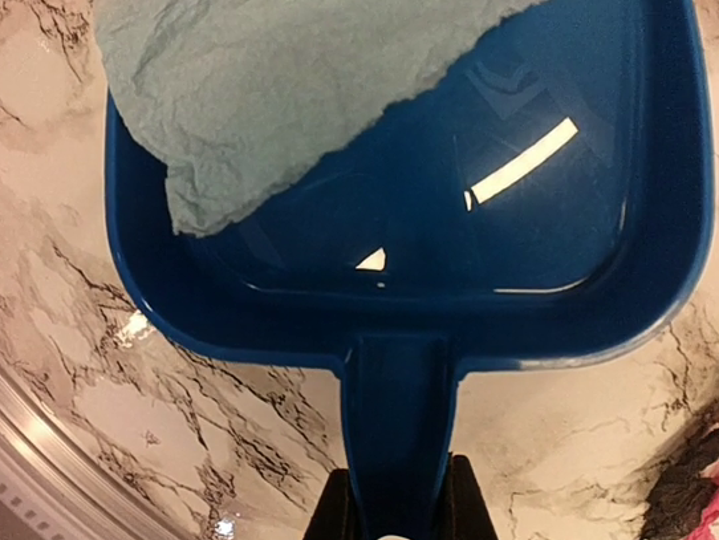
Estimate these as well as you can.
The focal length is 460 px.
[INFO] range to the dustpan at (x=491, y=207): 97 millimeters
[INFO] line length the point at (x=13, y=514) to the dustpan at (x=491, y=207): 303 millimeters
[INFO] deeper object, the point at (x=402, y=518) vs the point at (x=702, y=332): The point at (x=702, y=332)
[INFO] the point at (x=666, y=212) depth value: 78 millimeters
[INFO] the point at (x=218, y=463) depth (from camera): 149 millimeters
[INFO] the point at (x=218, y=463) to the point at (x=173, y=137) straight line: 120 millimeters
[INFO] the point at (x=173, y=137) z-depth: 74 millimeters
